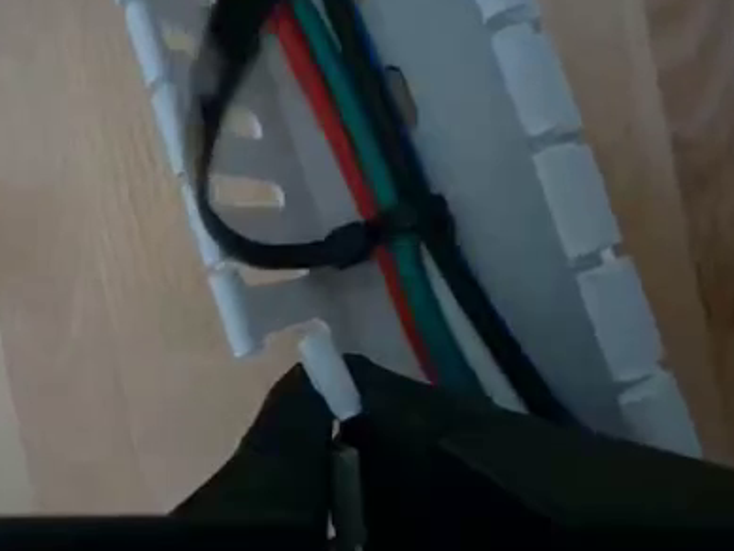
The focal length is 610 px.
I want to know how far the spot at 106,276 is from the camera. That's 5.9 in.
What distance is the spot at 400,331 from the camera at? 4.7 in or so.
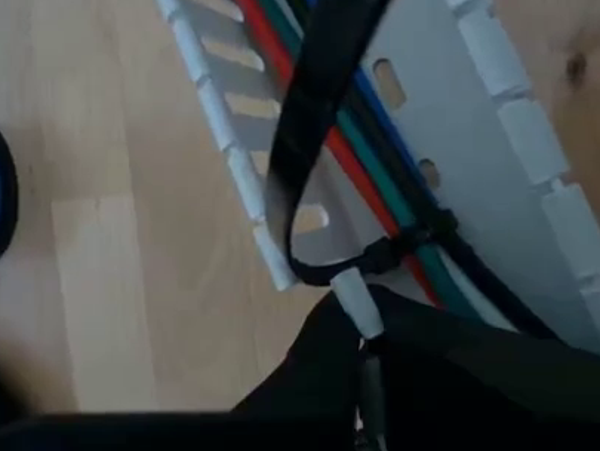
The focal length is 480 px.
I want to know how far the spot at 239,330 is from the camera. That's 5.8 in.
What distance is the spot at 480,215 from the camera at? 4.0 in or so.
